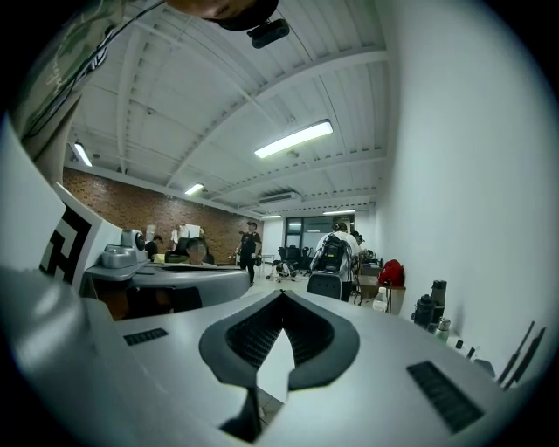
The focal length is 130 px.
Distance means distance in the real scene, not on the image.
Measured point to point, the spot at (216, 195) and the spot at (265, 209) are 1.7 metres apart.
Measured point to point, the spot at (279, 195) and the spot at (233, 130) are 2.3 metres apart.
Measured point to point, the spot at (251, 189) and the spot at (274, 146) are 2.1 metres apart.
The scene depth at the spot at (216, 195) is 4.0 metres.
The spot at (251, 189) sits 3.7 metres from the camera.
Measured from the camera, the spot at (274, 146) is 1.6 metres away.
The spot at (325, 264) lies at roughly 1.2 metres from the camera.
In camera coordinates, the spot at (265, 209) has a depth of 4.5 metres.
